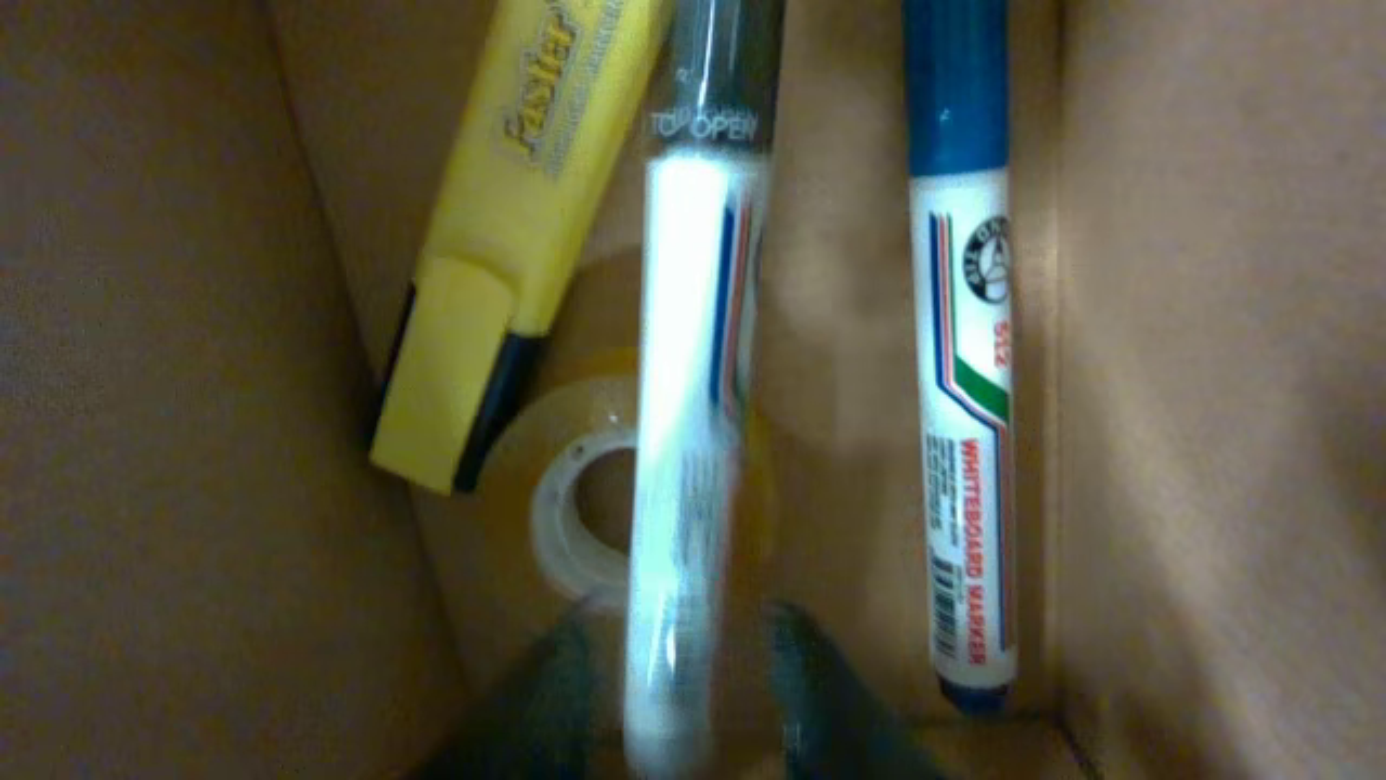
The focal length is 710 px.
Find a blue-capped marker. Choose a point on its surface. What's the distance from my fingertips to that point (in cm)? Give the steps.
Where the fingertips would meet: pixel (685, 645), depth ≈ 9.5 cm
Blue-capped marker: pixel (979, 410), depth ≈ 11.8 cm
Ahead = object depth − fingertip depth = 11.8 − 9.5 = 2.3 cm
Right of the fingertips ≈ 4.9 cm
Down from the fingertips ≈ -3.1 cm
Straight-line distance = √(ahead² + right² + down²) = √(2.3² + 4.9² + (-3.1)²) = 6.2 cm
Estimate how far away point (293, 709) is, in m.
0.108
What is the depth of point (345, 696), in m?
0.120
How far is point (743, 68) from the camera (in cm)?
8.0
